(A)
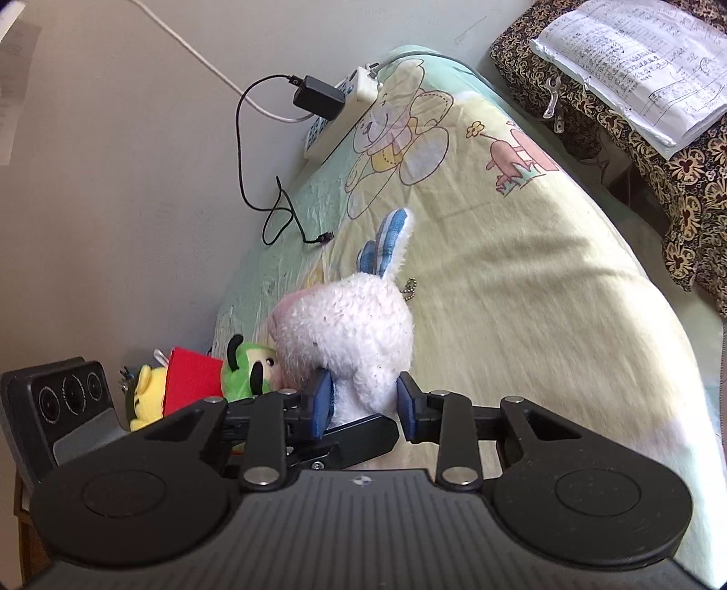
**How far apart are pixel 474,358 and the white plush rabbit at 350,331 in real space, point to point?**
About 8.2 cm

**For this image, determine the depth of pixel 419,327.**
About 22.1 cm

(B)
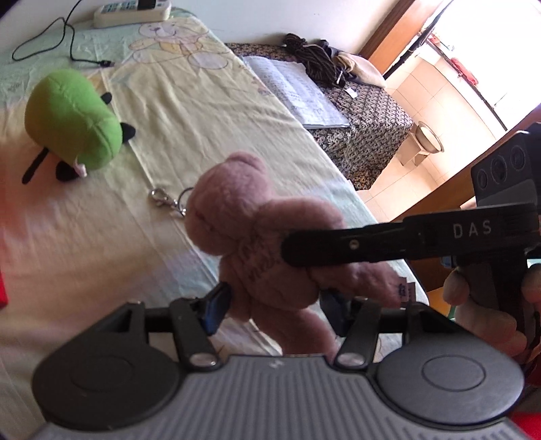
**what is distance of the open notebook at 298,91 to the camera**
About 57.5 cm

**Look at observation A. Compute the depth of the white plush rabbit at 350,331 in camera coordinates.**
About 13.1 cm

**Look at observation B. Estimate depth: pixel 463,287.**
About 12.4 cm

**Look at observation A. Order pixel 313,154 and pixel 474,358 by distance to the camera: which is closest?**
Pixel 474,358

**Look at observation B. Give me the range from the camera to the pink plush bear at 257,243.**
About 13.8 cm

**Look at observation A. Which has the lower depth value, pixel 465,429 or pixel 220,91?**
Pixel 465,429

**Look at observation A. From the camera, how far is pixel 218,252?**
About 72.1 cm

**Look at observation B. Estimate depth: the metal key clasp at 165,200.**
About 19.9 cm

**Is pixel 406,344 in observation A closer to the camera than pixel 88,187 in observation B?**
Yes

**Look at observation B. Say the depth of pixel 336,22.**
About 72.1 cm

